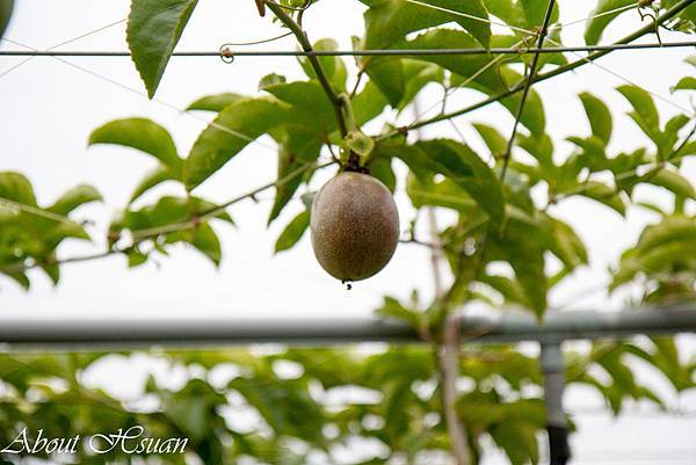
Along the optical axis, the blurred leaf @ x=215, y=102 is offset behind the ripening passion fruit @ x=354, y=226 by 0.150 meters.
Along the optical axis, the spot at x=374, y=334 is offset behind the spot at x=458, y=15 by 0.285 meters.
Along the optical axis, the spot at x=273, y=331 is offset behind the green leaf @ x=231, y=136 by 0.188 meters.
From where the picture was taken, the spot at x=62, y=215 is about 1.046 meters away.
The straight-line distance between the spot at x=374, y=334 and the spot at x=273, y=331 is 0.084 meters.
